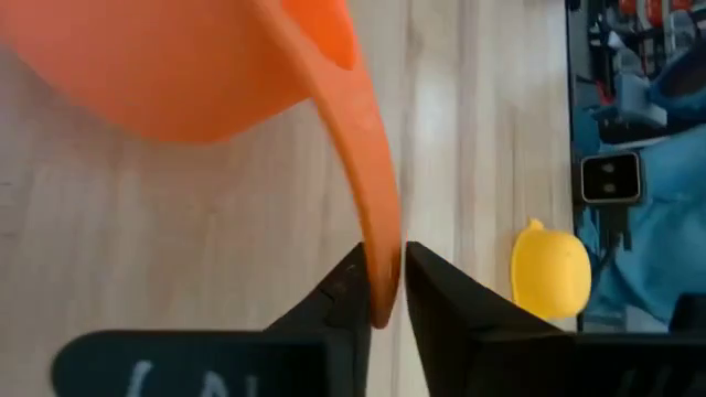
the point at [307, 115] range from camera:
15.0 centimetres
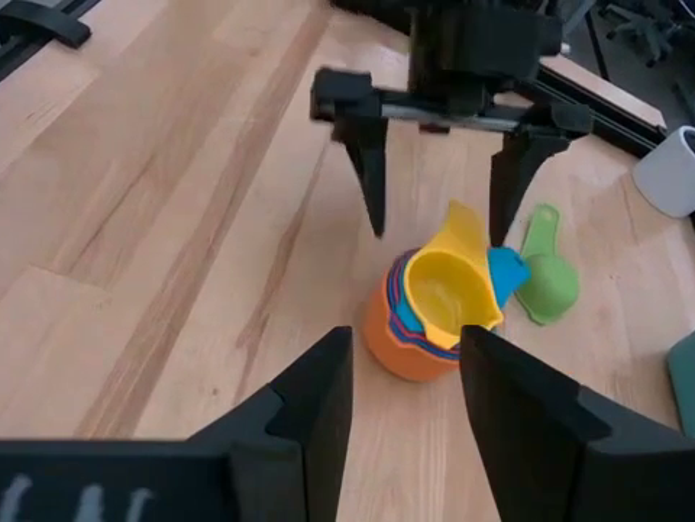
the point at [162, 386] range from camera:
26.0 centimetres
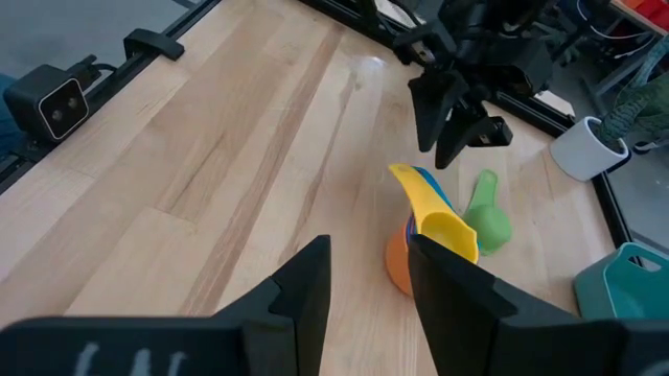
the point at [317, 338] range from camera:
7.8 centimetres
